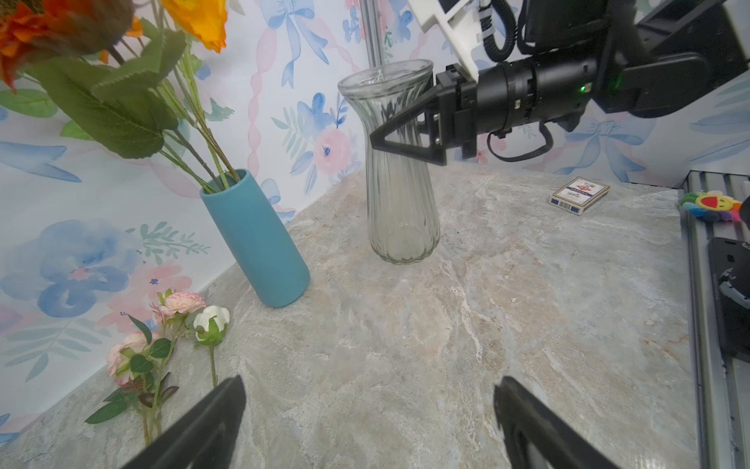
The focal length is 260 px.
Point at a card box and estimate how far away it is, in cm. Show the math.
Pixel: (579, 194)
Opposite edges: (568, 182), (589, 206)
Size in pixels = √((589 - 568)² + (206 - 182)²) = 32 px
Real size ≈ 6.6 cm
Depth = focal length × real size / size in pixels = 260 × 6.6 / 32 = 53.6 cm
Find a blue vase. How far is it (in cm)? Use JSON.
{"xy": [260, 244], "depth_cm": 39.6}
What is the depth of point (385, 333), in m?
0.394
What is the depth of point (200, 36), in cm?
19.9
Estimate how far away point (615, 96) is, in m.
0.219
